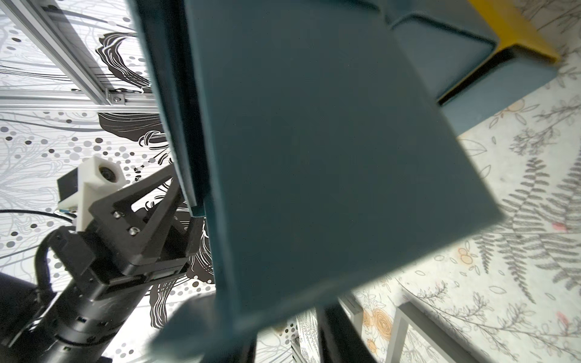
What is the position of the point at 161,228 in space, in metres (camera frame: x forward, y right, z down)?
(0.168, -0.104, 0.037)

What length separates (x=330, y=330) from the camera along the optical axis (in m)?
0.07

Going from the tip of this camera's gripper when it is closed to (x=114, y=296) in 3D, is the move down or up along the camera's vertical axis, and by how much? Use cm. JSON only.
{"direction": "down", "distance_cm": 3.3}

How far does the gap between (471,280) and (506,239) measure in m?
0.05

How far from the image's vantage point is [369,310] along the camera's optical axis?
0.31 m

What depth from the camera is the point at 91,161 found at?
210 millimetres

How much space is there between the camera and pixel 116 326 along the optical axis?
18.6cm

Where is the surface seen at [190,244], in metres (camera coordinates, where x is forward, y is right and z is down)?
(0.211, -0.101, 0.061)

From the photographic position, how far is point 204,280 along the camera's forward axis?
1.949ft

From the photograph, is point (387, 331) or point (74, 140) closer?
point (387, 331)

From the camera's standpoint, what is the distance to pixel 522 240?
0.15 meters

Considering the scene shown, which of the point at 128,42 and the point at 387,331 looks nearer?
the point at 387,331

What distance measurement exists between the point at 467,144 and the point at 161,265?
287 millimetres

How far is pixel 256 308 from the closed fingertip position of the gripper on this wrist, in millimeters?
58

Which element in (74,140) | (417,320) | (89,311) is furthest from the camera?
(74,140)

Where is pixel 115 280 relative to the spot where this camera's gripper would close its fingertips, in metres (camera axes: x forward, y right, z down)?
(0.059, -0.131, 0.020)

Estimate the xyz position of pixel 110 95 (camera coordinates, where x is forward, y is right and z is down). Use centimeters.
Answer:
(51.1, -44.7, -20.3)

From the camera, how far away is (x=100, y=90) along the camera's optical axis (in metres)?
0.47

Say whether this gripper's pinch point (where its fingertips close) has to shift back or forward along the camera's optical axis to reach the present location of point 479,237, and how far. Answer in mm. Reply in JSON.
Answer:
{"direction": "forward", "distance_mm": 82}

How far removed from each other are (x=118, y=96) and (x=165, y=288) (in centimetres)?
49.2

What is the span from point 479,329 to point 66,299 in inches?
14.39

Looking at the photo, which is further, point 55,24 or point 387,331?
point 55,24

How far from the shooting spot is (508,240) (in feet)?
0.53

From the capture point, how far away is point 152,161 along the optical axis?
0.57m

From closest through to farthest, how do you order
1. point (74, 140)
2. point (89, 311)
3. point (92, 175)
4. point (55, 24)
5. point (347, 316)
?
point (347, 316), point (89, 311), point (92, 175), point (55, 24), point (74, 140)

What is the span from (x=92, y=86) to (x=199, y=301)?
588 millimetres

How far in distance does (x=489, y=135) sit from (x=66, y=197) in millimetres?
385
